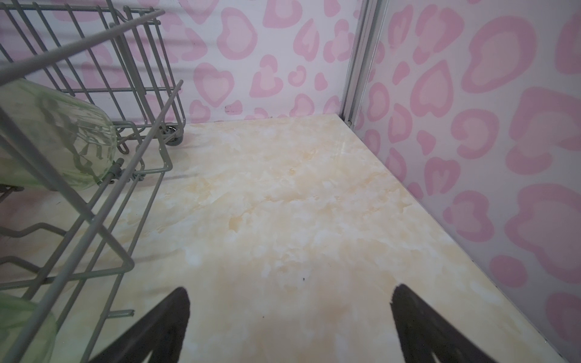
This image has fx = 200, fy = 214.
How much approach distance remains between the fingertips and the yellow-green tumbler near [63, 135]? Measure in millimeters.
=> 97 mm.
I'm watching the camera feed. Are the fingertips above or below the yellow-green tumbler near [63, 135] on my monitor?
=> Below.
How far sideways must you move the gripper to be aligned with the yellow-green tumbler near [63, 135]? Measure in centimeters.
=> Left: 17.4 cm.
